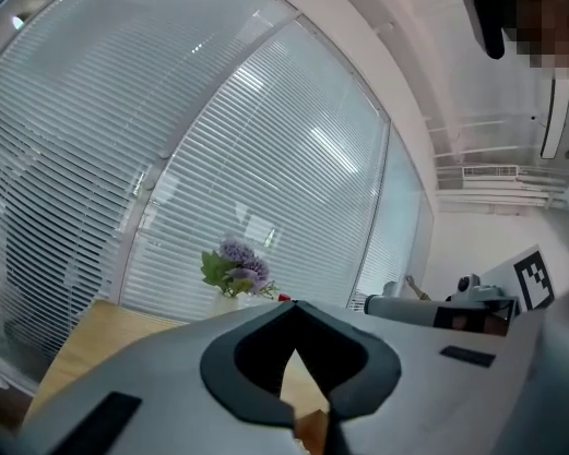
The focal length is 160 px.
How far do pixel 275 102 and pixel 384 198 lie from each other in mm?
950

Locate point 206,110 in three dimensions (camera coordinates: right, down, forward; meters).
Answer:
(-0.262, -0.385, 0.452)

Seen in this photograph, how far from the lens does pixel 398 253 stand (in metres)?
1.274

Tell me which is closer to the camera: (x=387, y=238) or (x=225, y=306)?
(x=225, y=306)

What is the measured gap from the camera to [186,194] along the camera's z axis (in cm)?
45.9

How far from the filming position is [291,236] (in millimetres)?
670

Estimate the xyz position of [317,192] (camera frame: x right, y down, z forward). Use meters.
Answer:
(0.148, -0.159, 0.726)

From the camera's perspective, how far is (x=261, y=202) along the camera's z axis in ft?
1.948

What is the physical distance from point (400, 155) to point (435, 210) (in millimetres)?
1898

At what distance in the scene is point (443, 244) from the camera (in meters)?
2.055

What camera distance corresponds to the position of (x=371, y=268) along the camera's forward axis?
1.022 metres

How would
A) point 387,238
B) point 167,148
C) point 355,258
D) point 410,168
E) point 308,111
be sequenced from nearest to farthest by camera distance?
point 167,148, point 308,111, point 355,258, point 387,238, point 410,168

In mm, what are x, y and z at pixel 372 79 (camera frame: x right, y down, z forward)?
(690, -1192, 928)

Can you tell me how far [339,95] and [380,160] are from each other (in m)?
0.535

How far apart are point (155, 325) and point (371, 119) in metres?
1.553

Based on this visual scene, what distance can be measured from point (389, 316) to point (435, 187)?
3296 mm

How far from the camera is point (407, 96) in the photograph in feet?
4.528

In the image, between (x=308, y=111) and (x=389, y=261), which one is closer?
(x=308, y=111)

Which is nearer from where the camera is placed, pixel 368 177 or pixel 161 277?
pixel 161 277

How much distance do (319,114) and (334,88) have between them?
0.870 ft

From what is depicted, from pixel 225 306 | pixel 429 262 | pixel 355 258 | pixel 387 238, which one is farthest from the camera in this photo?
pixel 429 262

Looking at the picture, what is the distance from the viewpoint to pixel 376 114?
0.987 metres

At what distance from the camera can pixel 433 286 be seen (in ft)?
6.425
